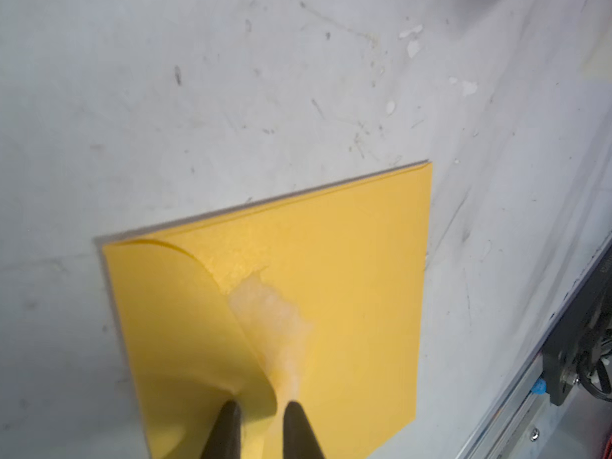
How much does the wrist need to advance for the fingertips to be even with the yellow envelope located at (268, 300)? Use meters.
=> 0.013 meters
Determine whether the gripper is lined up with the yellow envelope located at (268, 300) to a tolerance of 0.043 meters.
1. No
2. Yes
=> 2
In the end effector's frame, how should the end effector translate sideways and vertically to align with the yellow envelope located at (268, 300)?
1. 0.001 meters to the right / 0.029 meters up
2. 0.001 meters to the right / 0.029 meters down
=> 1
